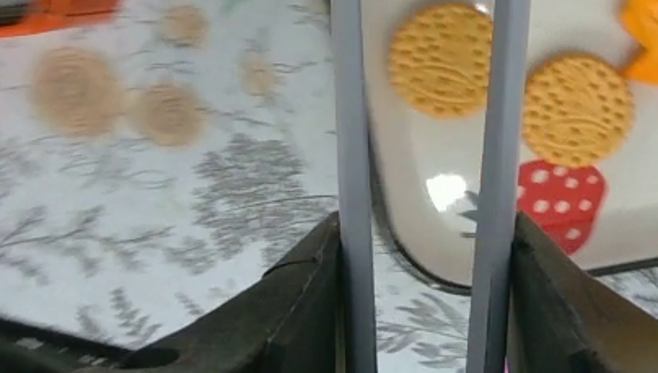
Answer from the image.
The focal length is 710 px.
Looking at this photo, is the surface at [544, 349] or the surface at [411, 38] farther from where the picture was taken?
It would be the surface at [411, 38].
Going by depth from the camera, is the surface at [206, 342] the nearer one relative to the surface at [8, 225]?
Yes.
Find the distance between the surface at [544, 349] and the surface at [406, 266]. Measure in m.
I'd say 0.233m.
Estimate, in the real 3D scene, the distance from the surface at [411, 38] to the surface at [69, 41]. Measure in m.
About 0.146m, straight-line.
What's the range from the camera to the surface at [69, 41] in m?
About 0.314m from the camera.
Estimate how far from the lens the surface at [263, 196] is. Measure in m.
It's about 0.323m away.
